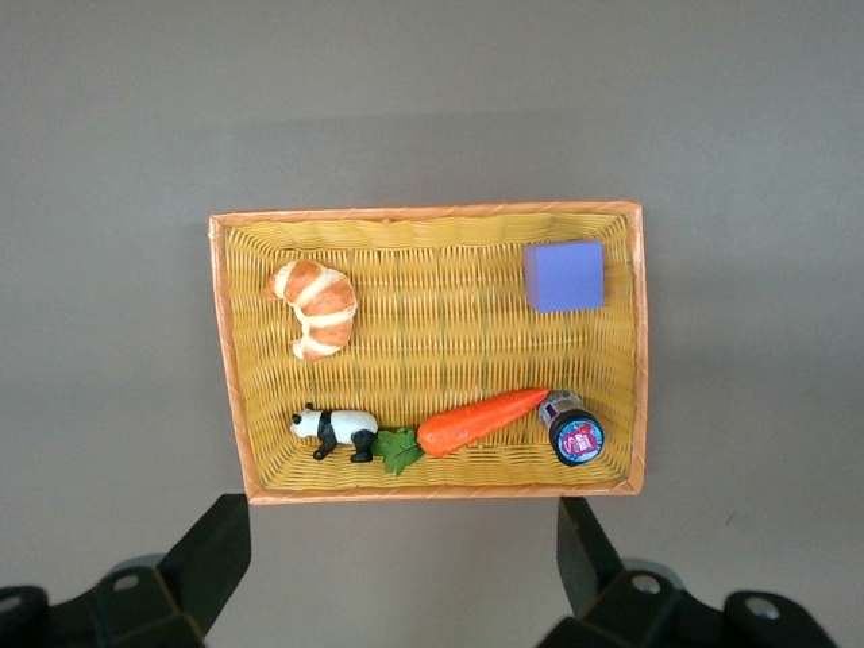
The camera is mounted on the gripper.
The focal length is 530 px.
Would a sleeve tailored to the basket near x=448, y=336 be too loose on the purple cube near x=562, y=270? yes
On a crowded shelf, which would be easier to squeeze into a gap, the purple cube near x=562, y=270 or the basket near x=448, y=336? the purple cube
